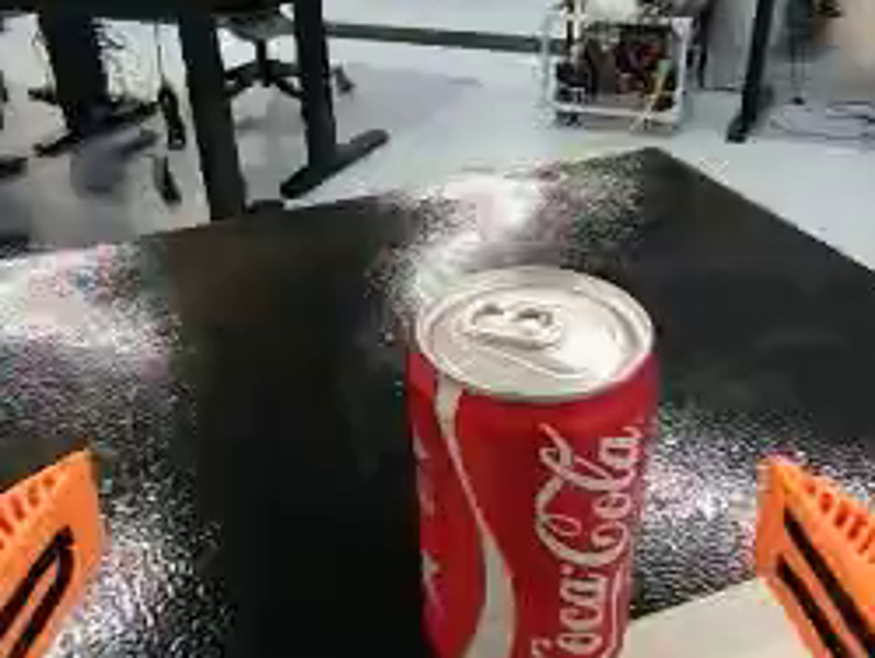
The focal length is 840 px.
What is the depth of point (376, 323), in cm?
40.9
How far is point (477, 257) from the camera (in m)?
0.462
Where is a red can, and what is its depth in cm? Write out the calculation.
Pixel: (537, 358)
Endpoints: (418, 483), (642, 483)
Apparent size = 642 - 418 = 224 px
Actual size ≈ 5.2 cm
Distance from the camera = focal length * actual size / apparent size = 840 * 5.2 / 224 = 19.5 cm
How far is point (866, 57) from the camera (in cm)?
301.1
